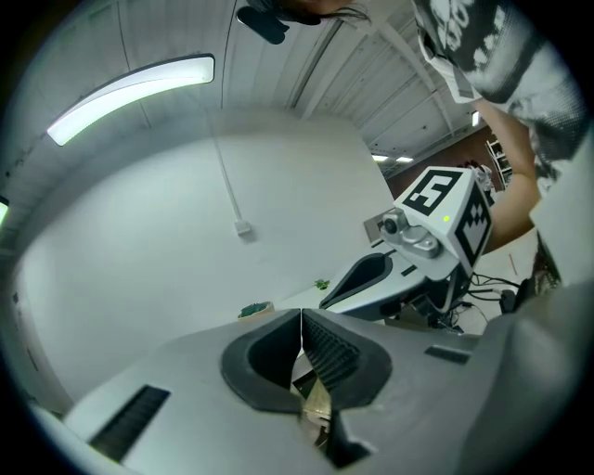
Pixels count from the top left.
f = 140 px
**In this image, which is closer: pixel column 329, row 306 or pixel column 223, row 139?**
pixel column 329, row 306

**Next: depth of pixel column 316, row 122 minus depth of pixel column 308, row 230.**
33.1 cm

**So how far away from us is pixel column 363, row 134 in this picture?**
236.0 cm

**Need depth of pixel column 225, row 204 from the camera.**
94.4 cm

**Work out how far pixel column 312, row 113 is from the camera's viewpoint.**
151.9 cm

**how far away is pixel column 329, row 306 from pixel column 363, row 134**
339.9 cm

